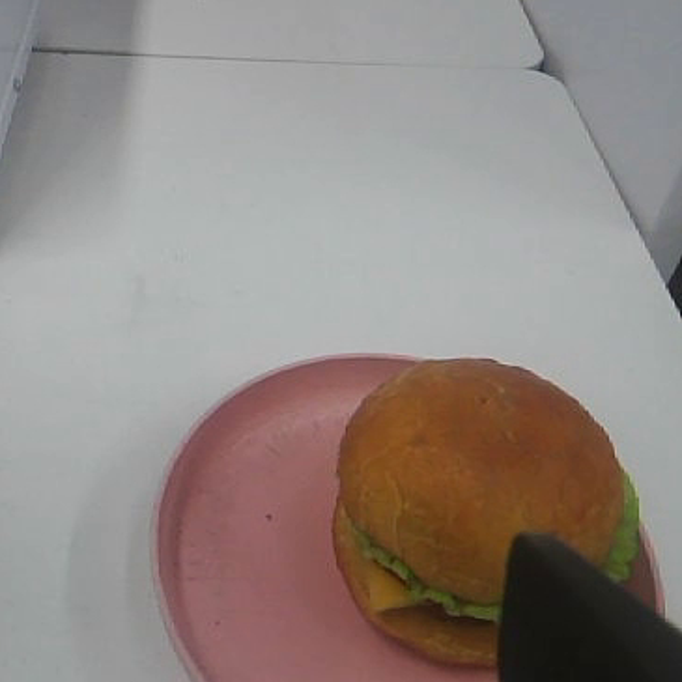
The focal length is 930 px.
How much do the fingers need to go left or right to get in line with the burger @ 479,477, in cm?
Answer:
Approximately 7.6 cm right.
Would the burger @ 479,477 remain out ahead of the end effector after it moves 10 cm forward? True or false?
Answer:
True.
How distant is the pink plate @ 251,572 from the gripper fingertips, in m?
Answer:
I'd put it at 0.274 m.
